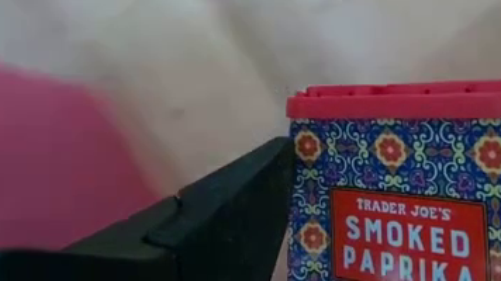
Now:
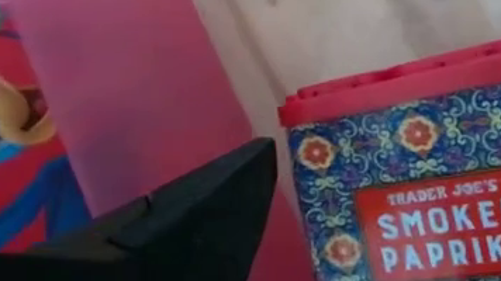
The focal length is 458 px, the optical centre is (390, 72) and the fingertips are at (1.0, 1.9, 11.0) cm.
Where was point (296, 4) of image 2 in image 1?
[197, 117]
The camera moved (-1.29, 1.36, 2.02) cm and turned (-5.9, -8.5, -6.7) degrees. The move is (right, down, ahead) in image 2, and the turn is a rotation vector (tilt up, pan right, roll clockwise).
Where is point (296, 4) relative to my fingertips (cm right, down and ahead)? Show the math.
In image 1: (197, 117)
Lens distortion: small
Without the rotation = (197, 117) rotated by (5.9, 8.5, 6.7) degrees = (272, 51)
Disparity in y = 51 - 4 = 47 px
Pixels from centre = 51 - 72 = -21 px
Depth = (focal length · move down - pixels from centre · move ahead) / disparity = (458 · 1.36 - (-21) · 2.02) / 47 = (622.88 - (-42.42)) / 47 = 665.3 / 47 = 14.2 cm
Right of the camera = (x - centre x) · depth / focal length = (296 - 390) · 14.2 / 458 = -2.9 cm
Down from the camera = (y - centre y) · depth / focal length = (4 - 72) · 14.2 / 458 = -2.1 cm
From the fingertips = (right, down, depth) - fingertips = (-2.9, -2.1, 14.2) - (1.0, 1.9, 11.0) = (-3.9, -4.0, 3.2) cm
Between the fingers? no
